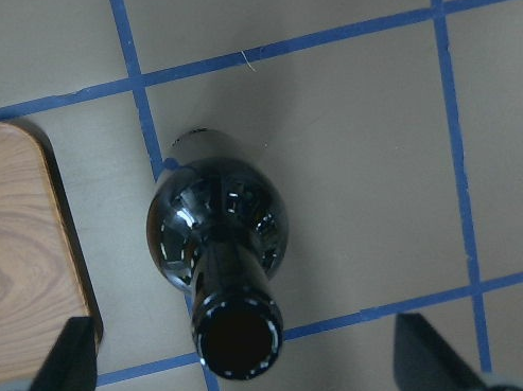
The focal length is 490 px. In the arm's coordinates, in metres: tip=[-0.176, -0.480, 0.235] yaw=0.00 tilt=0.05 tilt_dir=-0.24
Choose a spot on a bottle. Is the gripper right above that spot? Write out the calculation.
Bottle: at (215, 223)
Where the gripper would land: (241, 327)
Gap right in the image: about -0.004 m
Gap up in the image: about 0.018 m
Image right, in the arm's axes = (cos(yaw), sin(yaw)) = (cos(0.00), sin(0.00)) = (1.000, 0.000)
Image up, in the arm's axes = (-sin(yaw), cos(yaw)) = (0.000, 1.000)
Move = gap right * image right + gap up * image up = -0.004 * (1.000, 0.000) + 0.018 * (0.000, 1.000) = (-0.004, 0.018) m
Goal = tip + move = (-0.176, -0.480) + (-0.004, 0.018) = (-0.180, -0.462) m
Distance to move = sqrt((-0.004)^2 + 0.018^2) = 0.018 m
Lined up (within 0.02 m)? 0.018 < 0.02, so yes
